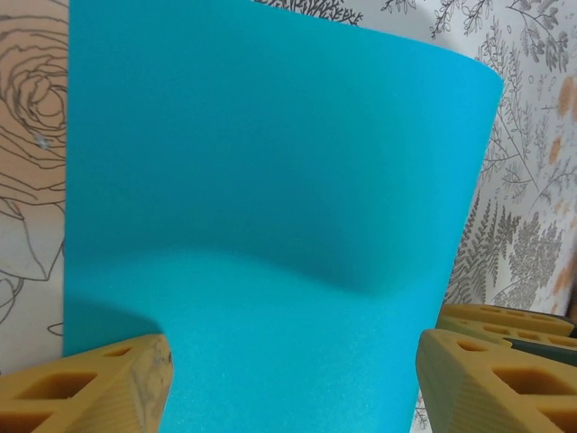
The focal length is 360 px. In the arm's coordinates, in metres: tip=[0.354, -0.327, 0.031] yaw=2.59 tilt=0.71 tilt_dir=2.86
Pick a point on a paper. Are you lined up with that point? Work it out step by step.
Paper: at (273, 209)
Where the gripper would land if it went straight down: (248, 317)
Error right in the image ≈ 0.010 m
Error up in the image ≈ 0.033 m
Image right, in the arm's axes = (cos(yaw), sin(yaw)) = (cos(2.59), sin(2.59)) = (-0.852, 0.524)
Image up, in the arm's axes = (-sin(yaw), cos(yaw)) = (-0.524, -0.852)
Move = error right × image right + error up × image up = 0.010 × (-0.852, 0.524) + 0.033 × (-0.524, -0.852) = (-0.026, -0.023) m
New position = tip + move = (0.354, -0.327) + (-0.026, -0.023) = (0.328, -0.350) m
Length of the move = √((-0.026)² + (-0.023)²) = 0.035 m
Lined up (within 0.02 m)? 0.035 ≥ 0.02, so no
